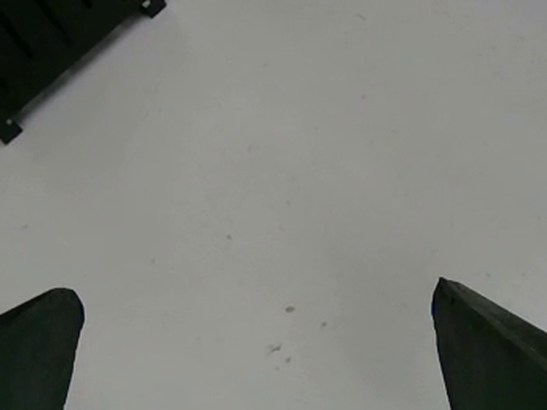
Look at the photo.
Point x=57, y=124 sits 20.4 in from the camera.
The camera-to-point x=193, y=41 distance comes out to 20.9 in.
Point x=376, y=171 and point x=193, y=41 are 8.1 in apart.
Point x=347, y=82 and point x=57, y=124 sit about 9.5 in from each other.
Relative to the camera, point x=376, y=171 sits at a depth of 17.1 in.
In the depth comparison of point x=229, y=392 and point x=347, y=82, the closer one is point x=229, y=392.
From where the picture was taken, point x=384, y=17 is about 19.7 in away.
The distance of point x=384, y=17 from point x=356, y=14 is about 0.9 in.
